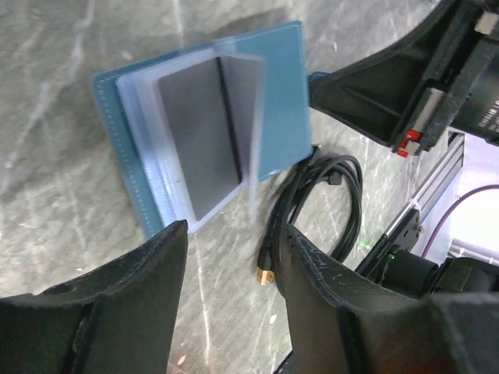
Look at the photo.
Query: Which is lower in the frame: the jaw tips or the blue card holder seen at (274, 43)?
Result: The jaw tips are lower in the frame.
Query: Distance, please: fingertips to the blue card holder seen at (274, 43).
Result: About 0.138 metres from the blue card holder seen at (274, 43).
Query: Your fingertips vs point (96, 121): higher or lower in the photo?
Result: The fingertips are lower in the photo.
